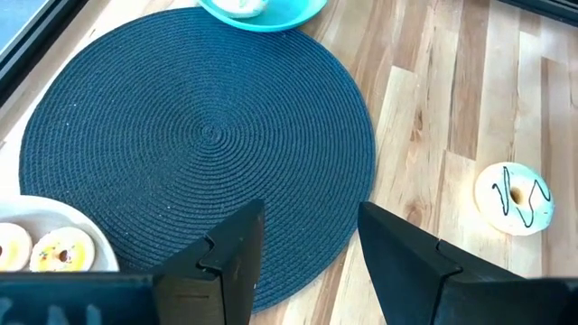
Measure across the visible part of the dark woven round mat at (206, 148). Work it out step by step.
Real span ≈ 37.9 cm
Edge pixels: (43, 96), (365, 200)
Span in pixels = √((365 − 43)² + (200 − 96)²) = 338 px
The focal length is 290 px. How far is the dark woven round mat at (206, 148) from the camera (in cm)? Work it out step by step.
Depth = focal length × real span / span in pixels = 290 × 37.9 / 338 = 32.5 cm
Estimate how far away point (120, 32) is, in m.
0.365
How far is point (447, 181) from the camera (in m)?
0.354
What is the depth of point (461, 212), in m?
0.341
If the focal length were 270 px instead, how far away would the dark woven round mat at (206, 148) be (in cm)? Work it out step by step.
Depth = focal length × real span / span in pixels = 270 × 37.9 / 338 = 30.3 cm
